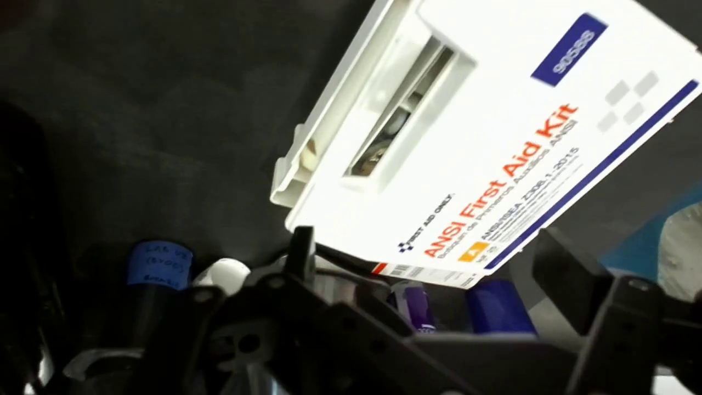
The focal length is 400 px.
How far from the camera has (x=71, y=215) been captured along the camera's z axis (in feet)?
1.177

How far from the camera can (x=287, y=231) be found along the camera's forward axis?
406mm

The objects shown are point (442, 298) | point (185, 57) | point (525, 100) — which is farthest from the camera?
point (442, 298)

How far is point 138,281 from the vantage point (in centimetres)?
37.1

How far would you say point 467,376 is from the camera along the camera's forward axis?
0.266 feet

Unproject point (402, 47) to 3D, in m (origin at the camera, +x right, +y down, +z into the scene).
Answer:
(0.026, -0.079, 0.209)

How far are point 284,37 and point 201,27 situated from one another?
0.050 m

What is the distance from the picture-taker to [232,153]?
32.4cm

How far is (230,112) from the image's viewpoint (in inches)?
11.59

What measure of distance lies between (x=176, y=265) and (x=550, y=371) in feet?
1.231

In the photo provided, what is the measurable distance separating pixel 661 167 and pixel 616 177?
0.141ft

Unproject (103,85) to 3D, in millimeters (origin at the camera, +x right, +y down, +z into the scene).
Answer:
(-167, -76, 270)

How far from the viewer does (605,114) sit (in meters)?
0.244

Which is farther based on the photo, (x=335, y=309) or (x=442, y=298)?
(x=442, y=298)

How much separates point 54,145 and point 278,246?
0.209 m

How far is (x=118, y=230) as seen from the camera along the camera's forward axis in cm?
38.1

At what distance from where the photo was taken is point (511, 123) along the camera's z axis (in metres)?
0.238

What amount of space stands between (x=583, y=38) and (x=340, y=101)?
5.21 inches

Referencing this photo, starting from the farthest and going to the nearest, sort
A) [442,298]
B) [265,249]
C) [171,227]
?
1. [442,298]
2. [265,249]
3. [171,227]

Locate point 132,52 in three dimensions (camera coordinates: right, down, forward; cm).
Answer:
(-13.9, -9.2, 25.5)

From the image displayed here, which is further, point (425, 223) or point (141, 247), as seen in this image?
point (141, 247)

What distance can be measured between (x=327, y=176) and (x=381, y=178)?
0.038m

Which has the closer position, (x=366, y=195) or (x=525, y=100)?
(x=525, y=100)
